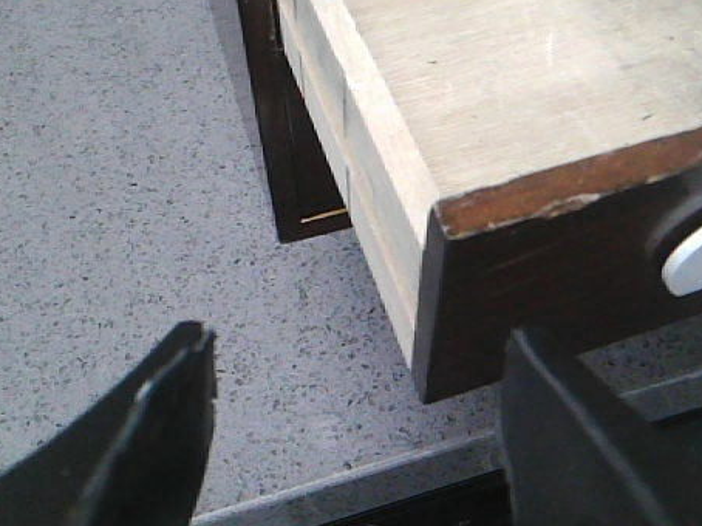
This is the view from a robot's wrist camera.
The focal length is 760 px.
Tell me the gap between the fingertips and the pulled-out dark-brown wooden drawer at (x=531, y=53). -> approximately 19.0 cm
